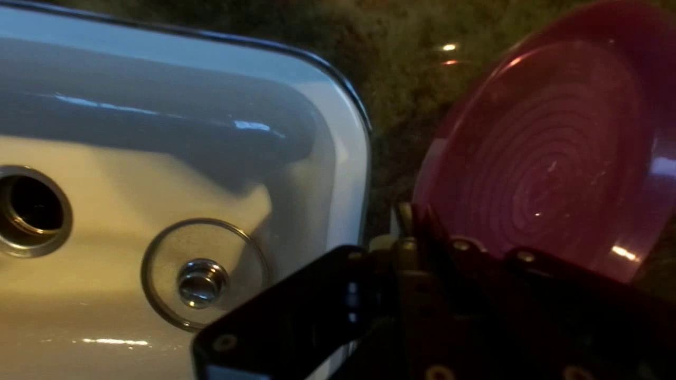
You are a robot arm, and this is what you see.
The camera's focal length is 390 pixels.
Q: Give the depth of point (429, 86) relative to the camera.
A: about 252 millimetres
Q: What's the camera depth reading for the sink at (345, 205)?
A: about 302 millimetres
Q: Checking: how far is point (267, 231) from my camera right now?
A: about 490 millimetres
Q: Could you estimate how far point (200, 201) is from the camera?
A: about 474 millimetres
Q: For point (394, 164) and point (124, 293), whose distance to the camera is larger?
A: point (124, 293)
